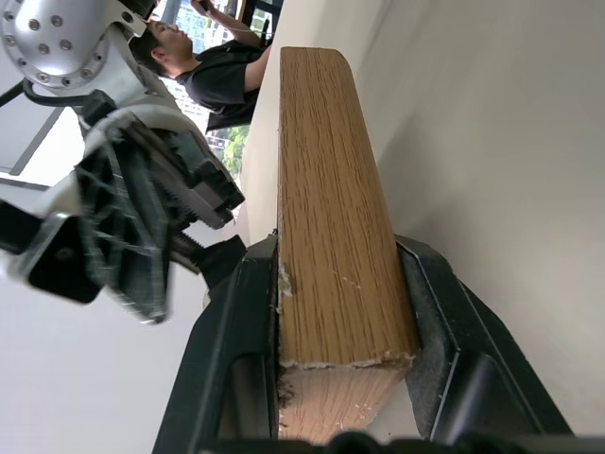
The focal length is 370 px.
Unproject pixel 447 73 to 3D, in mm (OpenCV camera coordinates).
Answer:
(49, -53, 125)

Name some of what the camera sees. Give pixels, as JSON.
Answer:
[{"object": "person", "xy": [222, 77]}]

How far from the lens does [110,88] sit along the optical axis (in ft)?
0.682

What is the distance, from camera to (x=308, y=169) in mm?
104

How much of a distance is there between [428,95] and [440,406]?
10.6 centimetres

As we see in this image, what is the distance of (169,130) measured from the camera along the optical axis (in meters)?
0.187

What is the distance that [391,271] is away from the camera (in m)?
0.079

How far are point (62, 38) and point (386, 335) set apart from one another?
0.742ft

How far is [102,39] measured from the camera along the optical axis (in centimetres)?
20.5

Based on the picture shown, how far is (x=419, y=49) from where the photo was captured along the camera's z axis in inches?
5.67

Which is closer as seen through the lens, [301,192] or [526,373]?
[526,373]

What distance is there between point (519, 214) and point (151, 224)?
0.327 ft

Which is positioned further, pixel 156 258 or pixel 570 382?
pixel 156 258

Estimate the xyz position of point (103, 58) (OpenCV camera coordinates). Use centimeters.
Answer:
(-11.1, -9.6, 20.6)

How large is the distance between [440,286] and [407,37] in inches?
4.92

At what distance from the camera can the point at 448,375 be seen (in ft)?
0.204

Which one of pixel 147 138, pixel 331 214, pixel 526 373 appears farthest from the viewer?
pixel 147 138

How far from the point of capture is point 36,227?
6.83 inches
